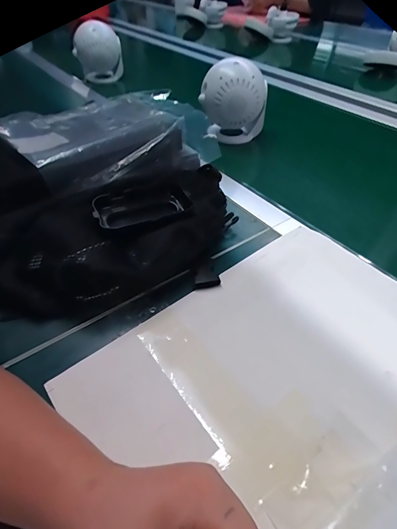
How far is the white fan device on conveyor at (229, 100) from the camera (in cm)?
59.7
